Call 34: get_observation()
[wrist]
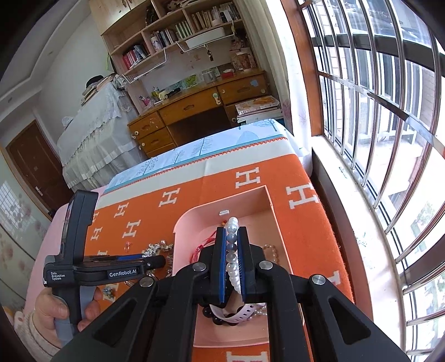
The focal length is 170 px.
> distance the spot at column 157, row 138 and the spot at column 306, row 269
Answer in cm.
Approx. 165.8 cm
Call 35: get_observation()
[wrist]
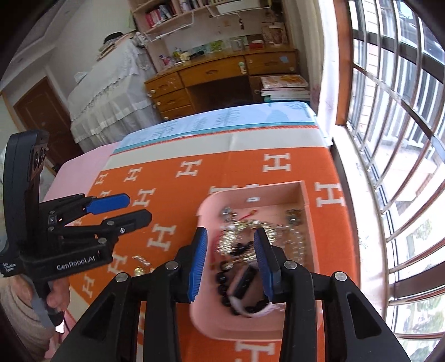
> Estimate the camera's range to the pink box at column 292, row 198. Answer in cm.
Approx. 24.5 cm
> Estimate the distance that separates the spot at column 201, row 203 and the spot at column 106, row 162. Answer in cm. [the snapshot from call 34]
Approx. 189.5 cm
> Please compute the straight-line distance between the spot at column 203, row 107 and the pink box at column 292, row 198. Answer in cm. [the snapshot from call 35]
Approx. 155.5 cm
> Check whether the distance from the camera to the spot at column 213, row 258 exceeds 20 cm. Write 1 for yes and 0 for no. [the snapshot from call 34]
0
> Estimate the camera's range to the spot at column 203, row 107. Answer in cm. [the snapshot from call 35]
Approx. 152.0 cm
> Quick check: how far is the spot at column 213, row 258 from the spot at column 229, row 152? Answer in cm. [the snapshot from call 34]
Approx. 36.9 cm
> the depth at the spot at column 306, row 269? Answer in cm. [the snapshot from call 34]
Approx. 18.5 cm
